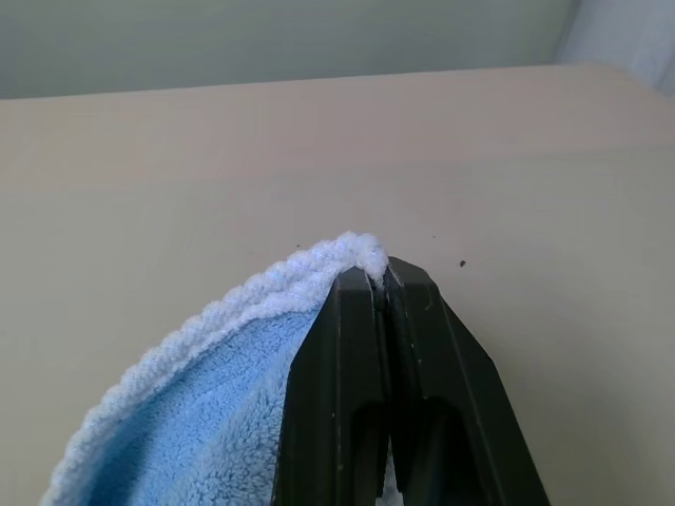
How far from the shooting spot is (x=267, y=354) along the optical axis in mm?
99

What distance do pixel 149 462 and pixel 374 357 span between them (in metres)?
0.070

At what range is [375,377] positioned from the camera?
0.200 ft

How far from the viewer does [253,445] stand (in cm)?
9.4

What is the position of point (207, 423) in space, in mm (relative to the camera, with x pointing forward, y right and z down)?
(100, -30, 41)

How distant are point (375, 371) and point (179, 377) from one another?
65mm

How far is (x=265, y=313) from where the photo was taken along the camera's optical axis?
98 millimetres

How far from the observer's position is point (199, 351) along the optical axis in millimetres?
105

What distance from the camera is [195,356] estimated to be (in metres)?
0.106

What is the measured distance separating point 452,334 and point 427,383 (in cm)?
1.1

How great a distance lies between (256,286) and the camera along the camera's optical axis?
0.101 meters

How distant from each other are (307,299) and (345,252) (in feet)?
0.045

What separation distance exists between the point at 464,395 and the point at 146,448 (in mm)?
82

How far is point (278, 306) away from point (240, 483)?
39mm

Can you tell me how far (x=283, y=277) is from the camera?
0.320ft

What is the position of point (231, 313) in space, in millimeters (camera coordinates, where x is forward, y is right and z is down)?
(104, -25, 15)

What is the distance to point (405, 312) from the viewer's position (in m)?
0.071

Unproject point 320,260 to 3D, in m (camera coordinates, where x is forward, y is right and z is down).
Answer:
(0.095, -0.003, 0.002)
